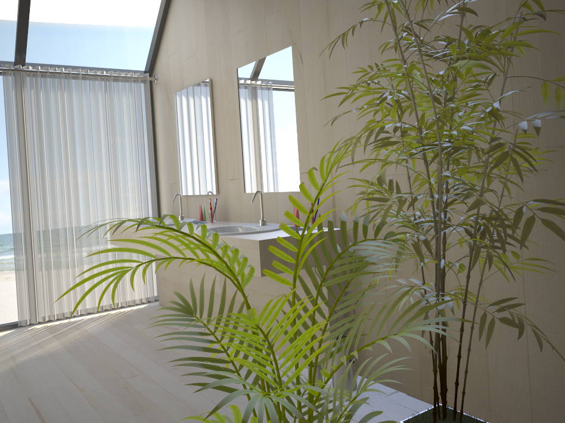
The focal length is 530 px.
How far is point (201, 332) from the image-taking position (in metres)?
1.34

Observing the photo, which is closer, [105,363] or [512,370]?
[512,370]

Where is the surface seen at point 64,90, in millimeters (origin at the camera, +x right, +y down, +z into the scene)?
(-1811, -1003, 4336)

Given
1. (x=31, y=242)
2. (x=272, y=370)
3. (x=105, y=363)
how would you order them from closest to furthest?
(x=272, y=370) < (x=105, y=363) < (x=31, y=242)

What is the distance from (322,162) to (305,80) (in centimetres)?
206

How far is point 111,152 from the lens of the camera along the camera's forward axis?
463 cm

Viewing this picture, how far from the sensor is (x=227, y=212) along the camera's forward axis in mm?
3872

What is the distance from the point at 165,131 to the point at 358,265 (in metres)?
3.77

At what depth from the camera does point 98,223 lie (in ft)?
14.8

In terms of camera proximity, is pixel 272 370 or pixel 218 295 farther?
pixel 218 295

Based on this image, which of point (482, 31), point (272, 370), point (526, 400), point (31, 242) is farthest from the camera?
point (31, 242)

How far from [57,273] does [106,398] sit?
1.94 m

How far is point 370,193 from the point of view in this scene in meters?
1.78

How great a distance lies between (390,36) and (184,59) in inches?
90.9

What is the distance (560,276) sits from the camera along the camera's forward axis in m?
1.88

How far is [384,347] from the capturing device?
265cm

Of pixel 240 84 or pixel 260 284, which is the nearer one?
pixel 260 284

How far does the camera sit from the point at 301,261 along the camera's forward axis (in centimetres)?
123

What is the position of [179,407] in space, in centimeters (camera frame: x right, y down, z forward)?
(-49, 94, 258)

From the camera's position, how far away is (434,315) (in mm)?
2370

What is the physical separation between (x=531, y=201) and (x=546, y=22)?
791 millimetres

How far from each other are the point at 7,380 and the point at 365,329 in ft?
6.81

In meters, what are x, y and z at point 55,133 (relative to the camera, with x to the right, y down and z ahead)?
(-1.88, -0.65, 4.35)
